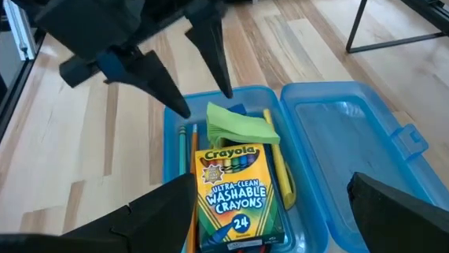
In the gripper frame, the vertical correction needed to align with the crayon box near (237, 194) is 0.074 m down.
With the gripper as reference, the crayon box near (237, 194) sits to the left.
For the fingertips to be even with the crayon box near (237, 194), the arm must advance 0.108 m.
